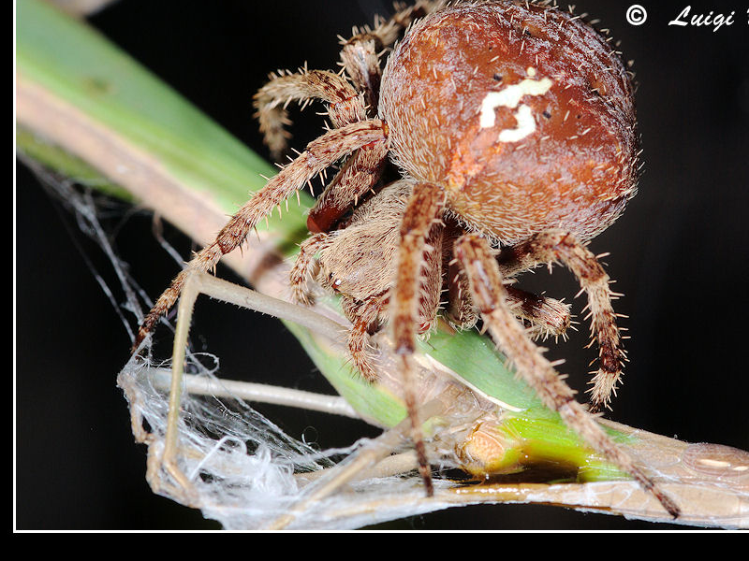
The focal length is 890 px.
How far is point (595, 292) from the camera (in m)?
0.041
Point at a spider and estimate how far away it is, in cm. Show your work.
Position in the image: (460, 190)
Endpoints: (407, 7), (673, 515)
Size in the image = √((673 - 407)² + (515 - 7)²) = 573 px
Actual size ≈ 2.7 cm
Depth = focal length · actual size / size in the image = 890 · 2.7 / 573 = 4.2 cm
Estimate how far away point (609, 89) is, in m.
0.042
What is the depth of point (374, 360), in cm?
4.3
